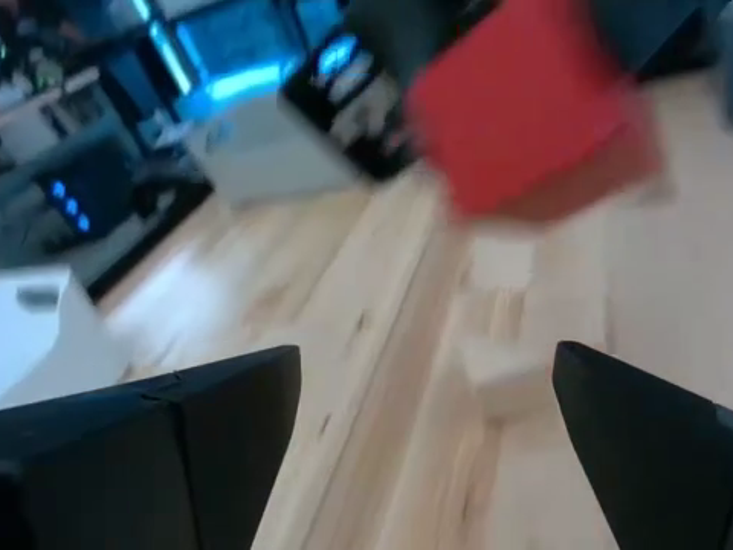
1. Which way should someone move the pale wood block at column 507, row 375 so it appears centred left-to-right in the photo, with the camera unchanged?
left
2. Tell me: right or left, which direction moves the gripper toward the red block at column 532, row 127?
right
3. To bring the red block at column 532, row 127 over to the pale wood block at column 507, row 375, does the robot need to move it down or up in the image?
down
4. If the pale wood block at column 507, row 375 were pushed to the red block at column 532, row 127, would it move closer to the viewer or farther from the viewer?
closer
